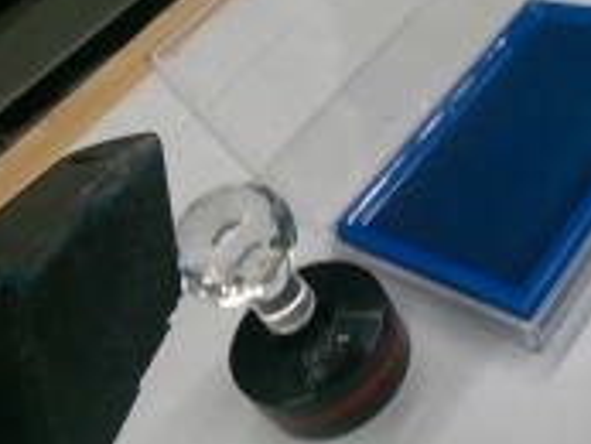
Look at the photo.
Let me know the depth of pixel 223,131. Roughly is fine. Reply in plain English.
Along the camera's viewing axis, pixel 223,131 is 25 centimetres out.
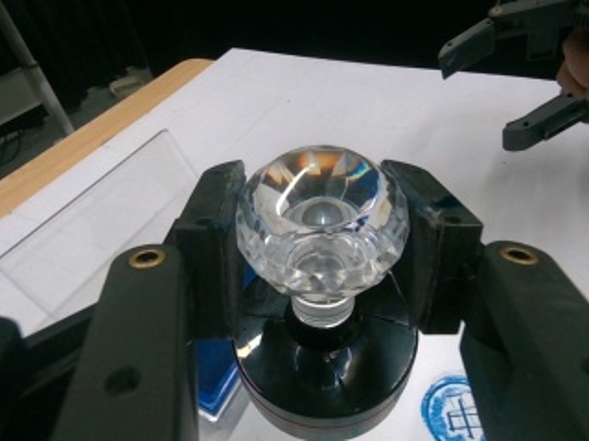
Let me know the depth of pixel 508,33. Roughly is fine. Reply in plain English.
Along the camera's viewing axis, pixel 508,33 is 27 centimetres out.
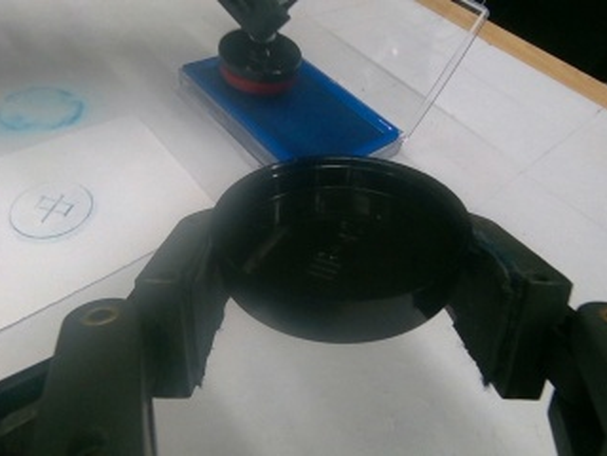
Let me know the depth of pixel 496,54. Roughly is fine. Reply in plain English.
Along the camera's viewing axis, pixel 496,54 is 40 centimetres out.
